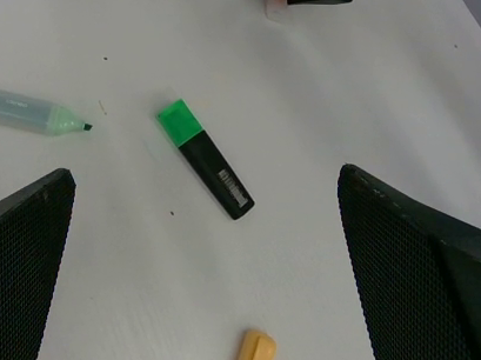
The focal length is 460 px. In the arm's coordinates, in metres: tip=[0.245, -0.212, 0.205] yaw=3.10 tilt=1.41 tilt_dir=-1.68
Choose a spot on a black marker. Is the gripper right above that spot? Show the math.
Black marker: pixel (189, 135)
Where the gripper would land: (86, 280)
Error right in the image: about 0.063 m
Error up in the image: about 0.113 m
Image right, in the arm's axes = (cos(yaw), sin(yaw)) = (cos(3.10), sin(3.10)) = (-0.999, 0.042)
Image up, in the arm's axes = (-sin(yaw), cos(yaw)) = (-0.042, -0.999)
Move = error right * image right + error up * image up = 0.063 * (-0.999, 0.042) + 0.113 * (-0.042, -0.999) = (-0.068, -0.110) m
Target = tip + move = (0.245, -0.212) + (-0.068, -0.110) = (0.177, -0.322) m
Distance to move = sqrt((-0.068)^2 + (-0.110)^2) = 0.129 m
Lined up (within 0.02 m)? 0.129 >= 0.02, so no
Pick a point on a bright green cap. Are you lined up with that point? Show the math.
Bright green cap: pixel (175, 118)
Where the gripper would land: (86, 280)
Error right in the image: about 0.052 m
Error up in the image: about 0.126 m
Image right, in the arm's axes = (cos(yaw), sin(yaw)) = (cos(3.10), sin(3.10)) = (-0.999, 0.042)
Image up, in the arm's axes = (-sin(yaw), cos(yaw)) = (-0.042, -0.999)
Move = error right * image right + error up * image up = 0.052 * (-0.999, 0.042) + 0.126 * (-0.042, -0.999) = (-0.057, -0.124) m
Target = tip + move = (0.245, -0.212) + (-0.057, -0.124) = (0.188, -0.336) m
Distance to move = sqrt((-0.057)^2 + (-0.124)^2) = 0.136 m
Lined up (within 0.02 m)? 0.136 >= 0.02, so no
